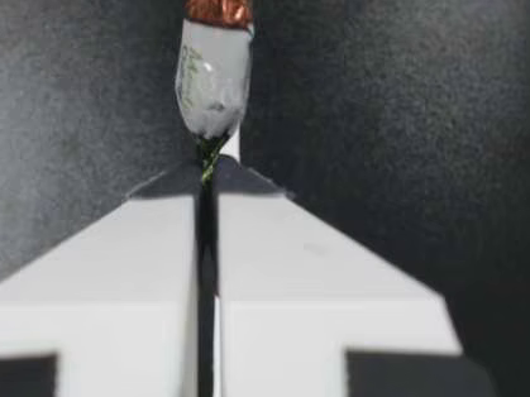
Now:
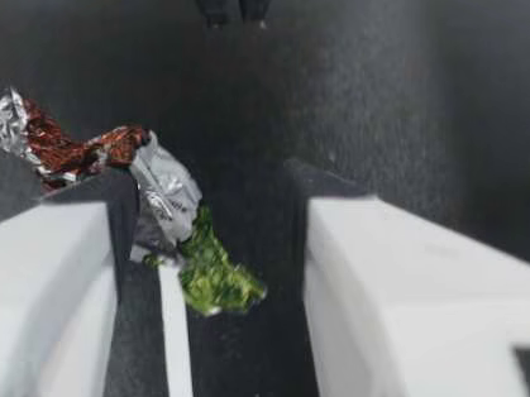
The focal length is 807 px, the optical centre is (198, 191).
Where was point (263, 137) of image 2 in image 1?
[338, 40]
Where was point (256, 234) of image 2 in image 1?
[319, 143]
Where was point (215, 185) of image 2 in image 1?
[283, 86]
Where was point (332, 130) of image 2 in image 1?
[409, 41]
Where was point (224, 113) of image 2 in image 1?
[300, 8]
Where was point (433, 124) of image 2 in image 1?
[514, 47]
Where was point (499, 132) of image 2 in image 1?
out of view
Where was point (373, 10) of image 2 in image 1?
out of view
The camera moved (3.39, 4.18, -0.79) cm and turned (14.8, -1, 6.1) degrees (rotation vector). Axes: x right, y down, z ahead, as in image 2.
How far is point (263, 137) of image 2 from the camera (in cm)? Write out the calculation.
Same point in image 1: (338, 40)
Lens distortion: small
Corrected for the turn = (338, 40) rotated by (-14.8, 1, -6.1) degrees = (345, 235)
Shift in y = 235 - 137 = 98 px
Pixels from centre = 235 - 191 = 44 px
Depth = (focal length × move down - pixels from centre × move ahead) / shift = (807 × 4.18 - 44 × (-0.79)) / 98 = (3373.26 - (-34.76)) / 98 = 3408.02 / 98 = 34.8 cm
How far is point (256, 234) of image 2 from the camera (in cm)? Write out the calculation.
Same point in image 1: (319, 143)
Lens distortion: small
Corrected for the turn = (319, 143) rotated by (-14.8, 1, -6.1) degrees = (341, 340)
Shift in y = 340 - 234 = 106 px
Pixels from centre = 340 - 191 = 149 px
Depth = (focal length × move down - pixels from centre × move ahead) / shift = (807 × 4.18 - 149 × (-0.79)) / 106 = (3373.26 - (-117.71)) / 106 = 3490.97 / 106 = 32.9 cm
